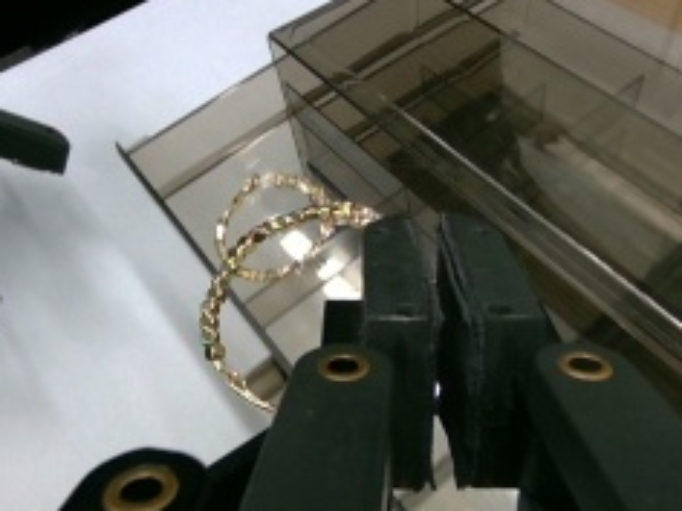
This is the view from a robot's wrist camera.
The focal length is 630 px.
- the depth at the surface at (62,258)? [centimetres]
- 32.7 cm
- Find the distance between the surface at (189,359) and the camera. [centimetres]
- 28.2 cm
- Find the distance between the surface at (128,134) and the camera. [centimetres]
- 37.5 cm
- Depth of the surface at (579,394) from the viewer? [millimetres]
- 64 mm
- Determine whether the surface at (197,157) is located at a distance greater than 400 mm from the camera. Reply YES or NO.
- NO
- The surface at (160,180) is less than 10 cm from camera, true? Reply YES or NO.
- NO
